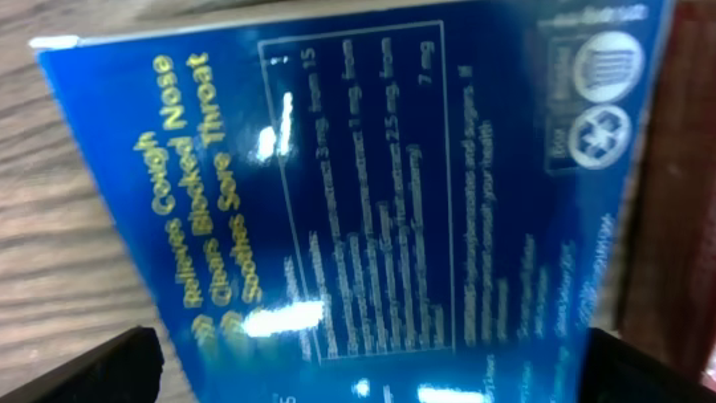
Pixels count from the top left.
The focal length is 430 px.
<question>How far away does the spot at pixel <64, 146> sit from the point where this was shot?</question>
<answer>0.091 m</answer>
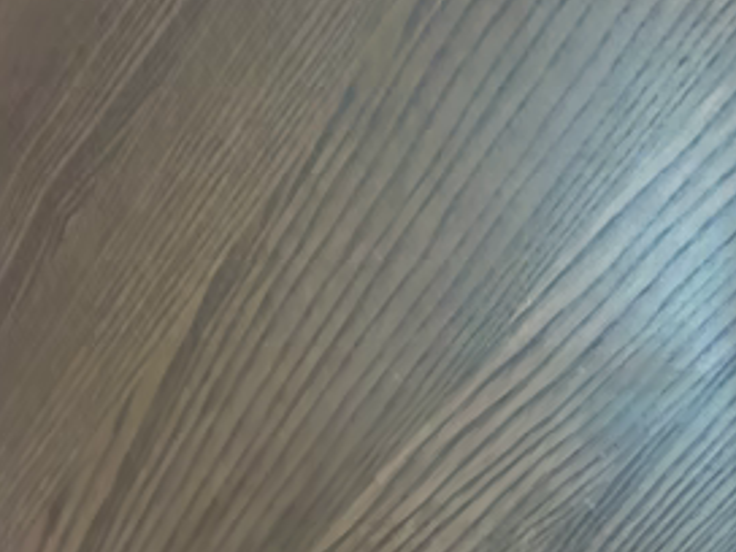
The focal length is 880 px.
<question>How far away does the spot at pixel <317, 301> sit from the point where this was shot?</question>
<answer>0.396 m</answer>
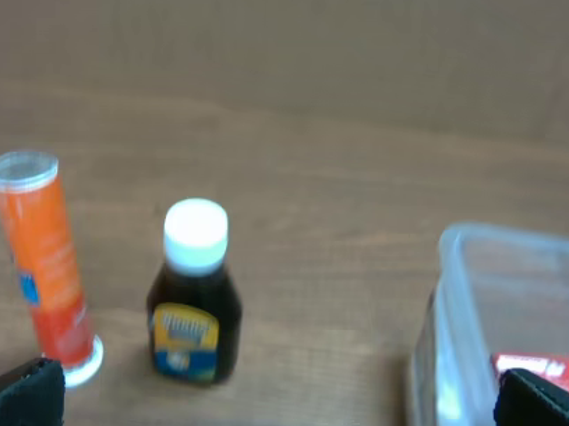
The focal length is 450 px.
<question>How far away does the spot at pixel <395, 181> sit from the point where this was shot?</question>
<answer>0.493 m</answer>
